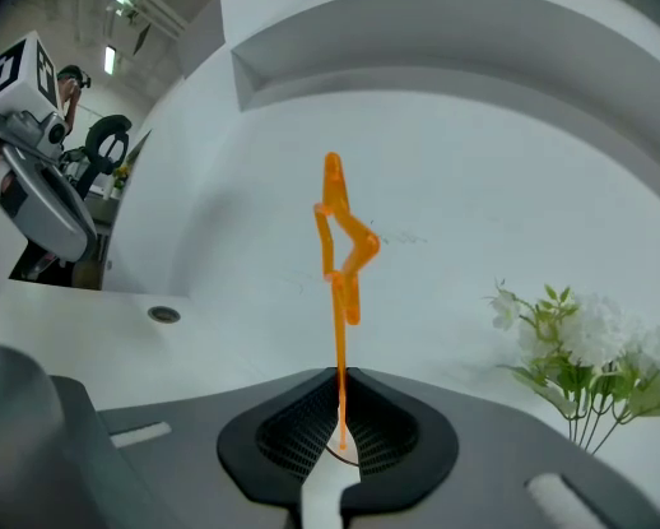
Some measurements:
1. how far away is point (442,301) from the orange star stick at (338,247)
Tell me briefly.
0.156 meters or so.
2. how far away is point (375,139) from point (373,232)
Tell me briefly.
0.165 meters or so.
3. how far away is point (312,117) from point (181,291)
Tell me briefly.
0.540 meters or so.
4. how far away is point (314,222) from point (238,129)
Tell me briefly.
0.461 meters or so.
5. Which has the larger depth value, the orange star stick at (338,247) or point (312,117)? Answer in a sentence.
Point (312,117) is farther.
